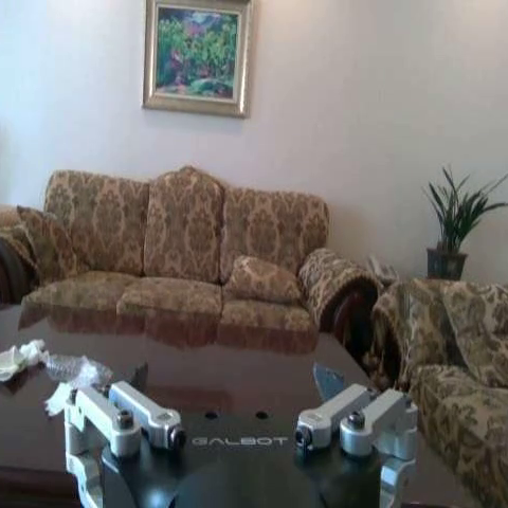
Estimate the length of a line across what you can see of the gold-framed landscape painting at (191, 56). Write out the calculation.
Actual size ≈ 81.4 cm
Endpoints: (145, 55), (250, 58)
Apparent size = √((250 − 145)² + (58 − 55)²) = 105 px
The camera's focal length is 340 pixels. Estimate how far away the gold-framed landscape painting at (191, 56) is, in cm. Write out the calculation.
Depth = focal length × actual size / apparent size = 340 × 81.4 / 105 = 263.6 cm
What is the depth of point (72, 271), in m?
2.239
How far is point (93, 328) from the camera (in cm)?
136.4
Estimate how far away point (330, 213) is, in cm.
277.8
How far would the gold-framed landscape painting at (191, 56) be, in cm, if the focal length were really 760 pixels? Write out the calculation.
Depth = focal length × actual size / apparent size = 760 × 81.4 / 105 = 589.2 cm
